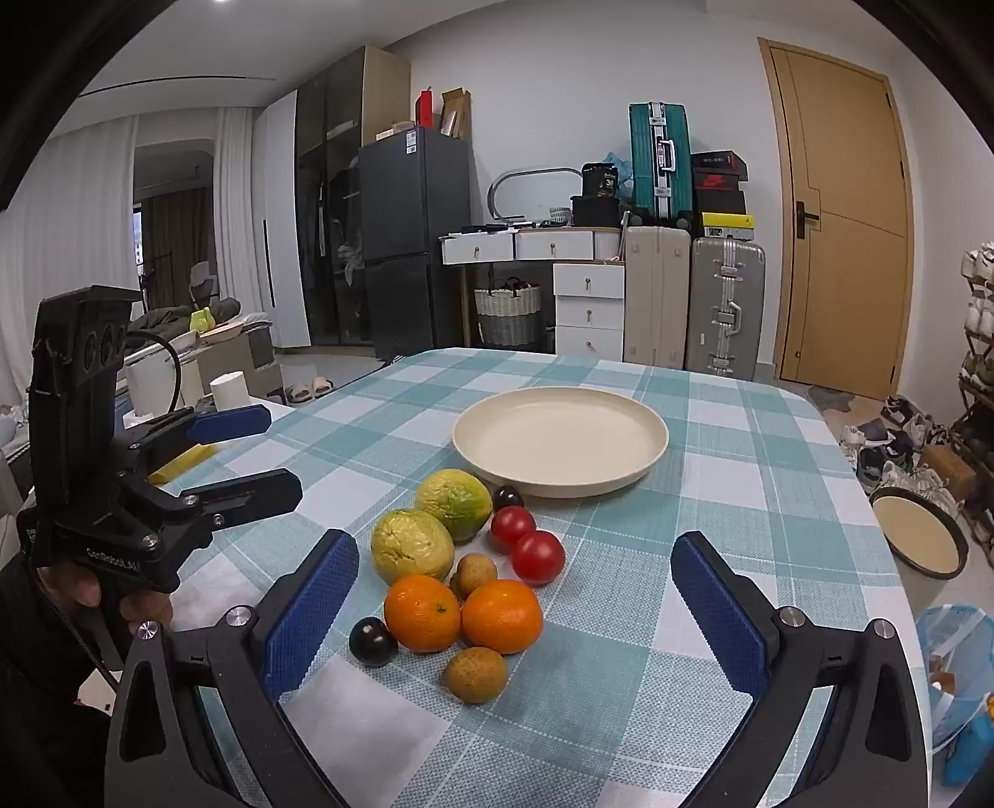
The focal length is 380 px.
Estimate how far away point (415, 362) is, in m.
0.65
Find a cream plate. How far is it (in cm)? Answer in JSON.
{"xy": [553, 441], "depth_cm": 36.1}
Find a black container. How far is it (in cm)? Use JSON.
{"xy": [591, 211], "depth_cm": 167.7}
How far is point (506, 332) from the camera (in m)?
2.02
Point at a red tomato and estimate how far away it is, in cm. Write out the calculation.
Pixel: (536, 557)
Endpoints: (521, 537), (554, 578)
Apparent size = √((554 - 521)² + (578 - 537)²) = 53 px
Actual size ≈ 3.0 cm
Distance = focal length × actual size / apparent size = 380 × 3.0 / 53 = 21.5 cm
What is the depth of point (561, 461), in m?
0.33
